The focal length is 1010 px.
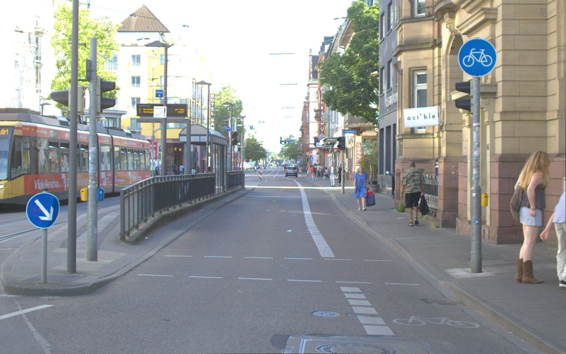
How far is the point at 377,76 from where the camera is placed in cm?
6215

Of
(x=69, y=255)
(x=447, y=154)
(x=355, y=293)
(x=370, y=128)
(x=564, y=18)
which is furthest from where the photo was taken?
(x=370, y=128)

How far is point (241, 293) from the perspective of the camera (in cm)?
1209

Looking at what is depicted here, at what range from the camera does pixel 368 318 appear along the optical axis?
10267 millimetres

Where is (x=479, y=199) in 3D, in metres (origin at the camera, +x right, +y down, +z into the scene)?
(4.41, 0.57, 22.47)

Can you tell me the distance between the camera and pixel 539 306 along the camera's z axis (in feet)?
36.6

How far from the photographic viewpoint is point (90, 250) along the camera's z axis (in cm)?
1719

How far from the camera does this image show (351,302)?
11.7 m

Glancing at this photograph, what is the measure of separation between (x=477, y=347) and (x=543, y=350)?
577 mm

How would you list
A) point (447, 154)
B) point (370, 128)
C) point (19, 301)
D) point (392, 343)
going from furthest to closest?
point (370, 128) > point (447, 154) > point (19, 301) > point (392, 343)

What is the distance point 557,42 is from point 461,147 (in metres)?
6.80

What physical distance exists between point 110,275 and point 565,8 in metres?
11.0

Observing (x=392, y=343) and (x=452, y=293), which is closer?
(x=392, y=343)

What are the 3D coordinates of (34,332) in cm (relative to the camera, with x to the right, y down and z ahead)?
(-204, 130, 834)

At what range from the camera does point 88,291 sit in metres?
11.3

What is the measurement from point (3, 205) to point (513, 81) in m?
18.7

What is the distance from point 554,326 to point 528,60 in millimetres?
11050

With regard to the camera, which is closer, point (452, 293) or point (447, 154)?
point (452, 293)

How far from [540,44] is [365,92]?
42016mm

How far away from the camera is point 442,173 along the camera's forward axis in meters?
32.6

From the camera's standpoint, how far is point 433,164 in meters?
33.5

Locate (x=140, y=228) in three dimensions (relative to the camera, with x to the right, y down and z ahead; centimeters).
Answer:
(-284, 111, 2042)

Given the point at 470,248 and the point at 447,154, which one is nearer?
the point at 470,248
